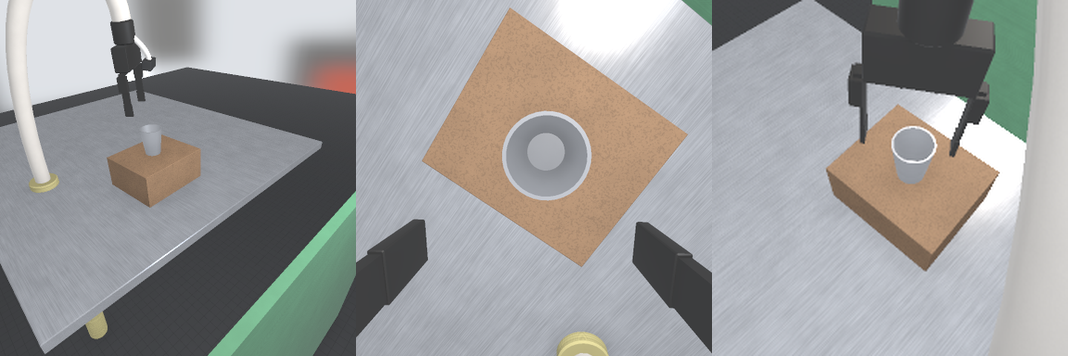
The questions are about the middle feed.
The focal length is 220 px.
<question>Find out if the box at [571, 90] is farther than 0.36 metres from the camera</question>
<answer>no</answer>
